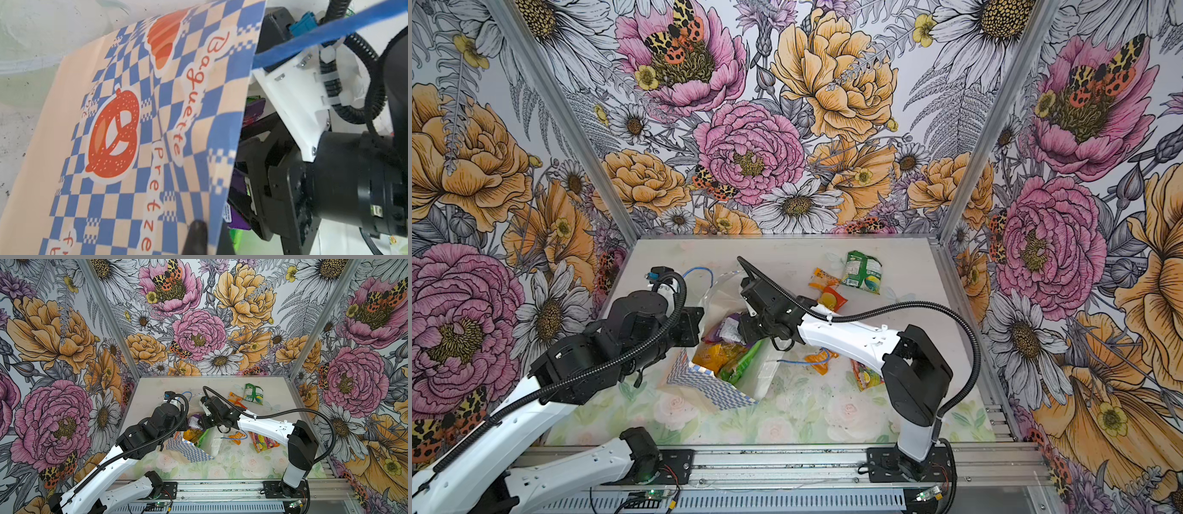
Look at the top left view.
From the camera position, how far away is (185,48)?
12.5 centimetres

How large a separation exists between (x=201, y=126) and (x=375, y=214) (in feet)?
0.458

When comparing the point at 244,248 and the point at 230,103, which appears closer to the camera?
the point at 230,103

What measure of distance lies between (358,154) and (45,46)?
1.346 feet

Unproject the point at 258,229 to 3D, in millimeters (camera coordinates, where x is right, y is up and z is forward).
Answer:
(40, -66, 225)

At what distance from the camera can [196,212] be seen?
0.095 meters

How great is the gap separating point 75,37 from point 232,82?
39.8 centimetres

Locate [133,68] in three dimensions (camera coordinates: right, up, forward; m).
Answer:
(-0.041, 0.033, 0.166)

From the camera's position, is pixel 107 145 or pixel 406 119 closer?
pixel 406 119

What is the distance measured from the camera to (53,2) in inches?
16.75

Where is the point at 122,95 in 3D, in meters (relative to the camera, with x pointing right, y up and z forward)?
(-0.047, 0.019, 0.167)

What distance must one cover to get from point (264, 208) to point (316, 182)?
3.8cm

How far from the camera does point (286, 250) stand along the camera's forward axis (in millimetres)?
211

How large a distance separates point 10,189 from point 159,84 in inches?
12.21

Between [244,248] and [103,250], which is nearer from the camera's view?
[103,250]

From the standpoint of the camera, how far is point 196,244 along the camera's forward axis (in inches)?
3.44

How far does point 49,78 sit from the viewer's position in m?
0.396

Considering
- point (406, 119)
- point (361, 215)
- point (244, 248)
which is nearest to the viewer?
point (406, 119)

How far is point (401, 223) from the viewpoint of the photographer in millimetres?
178

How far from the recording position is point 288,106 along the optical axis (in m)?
0.181

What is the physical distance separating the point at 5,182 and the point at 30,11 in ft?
0.744

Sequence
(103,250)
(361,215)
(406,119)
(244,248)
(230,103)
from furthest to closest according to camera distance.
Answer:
(244,248) → (361,215) → (103,250) → (406,119) → (230,103)

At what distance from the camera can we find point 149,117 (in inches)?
5.27
